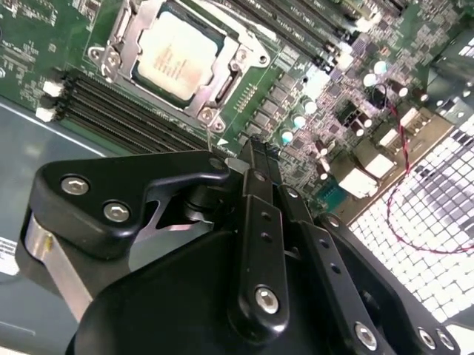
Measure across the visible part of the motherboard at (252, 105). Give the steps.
Physical size ~ 28.4 cm
Endpoints: (20, 105), (424, 105)
Size in pixels = 424 - 20 = 404 px
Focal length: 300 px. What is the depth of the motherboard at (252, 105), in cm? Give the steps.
Depth = focal length * physical size / size in pixels = 300 * 28.4 / 404 = 21.1 cm
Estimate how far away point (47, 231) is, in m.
0.071
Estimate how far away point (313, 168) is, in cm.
23.5
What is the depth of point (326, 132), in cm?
21.8
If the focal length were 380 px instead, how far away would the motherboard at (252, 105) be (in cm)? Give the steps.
Depth = focal length * physical size / size in pixels = 380 * 28.4 / 404 = 26.7 cm
